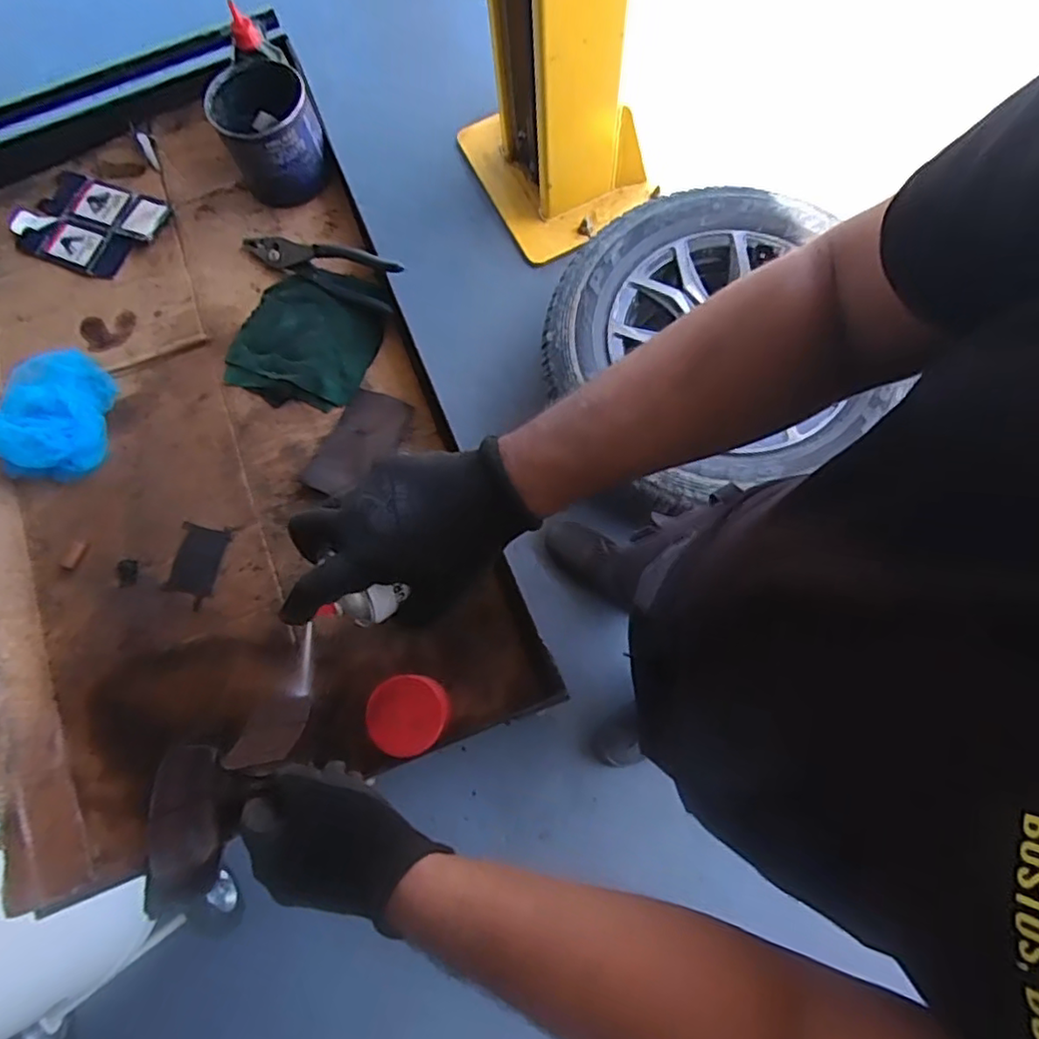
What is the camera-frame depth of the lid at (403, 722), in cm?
54.5
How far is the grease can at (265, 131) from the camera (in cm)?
68.2
